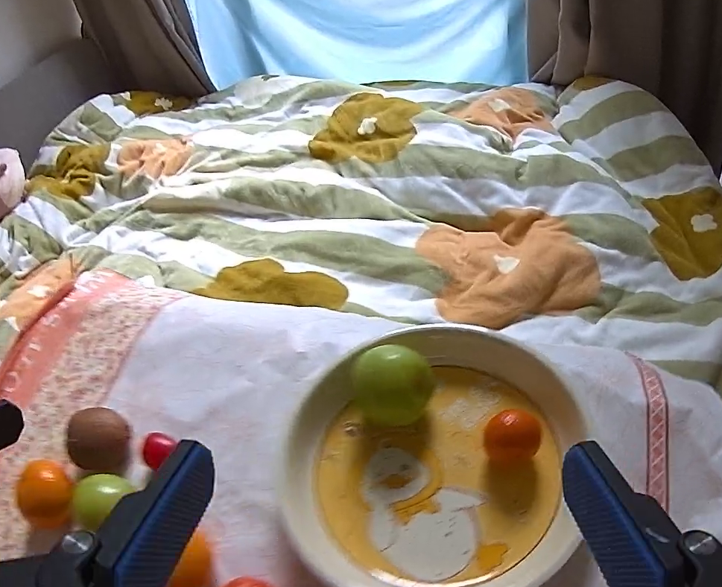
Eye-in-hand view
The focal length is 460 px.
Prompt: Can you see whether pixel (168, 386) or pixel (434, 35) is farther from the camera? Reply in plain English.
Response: Of pixel (168, 386) and pixel (434, 35), the one farther from the camera is pixel (434, 35).

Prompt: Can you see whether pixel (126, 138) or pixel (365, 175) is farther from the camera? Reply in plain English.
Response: Of pixel (126, 138) and pixel (365, 175), the one farther from the camera is pixel (126, 138).

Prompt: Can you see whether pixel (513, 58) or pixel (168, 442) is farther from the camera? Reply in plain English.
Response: Of pixel (513, 58) and pixel (168, 442), the one farther from the camera is pixel (513, 58).

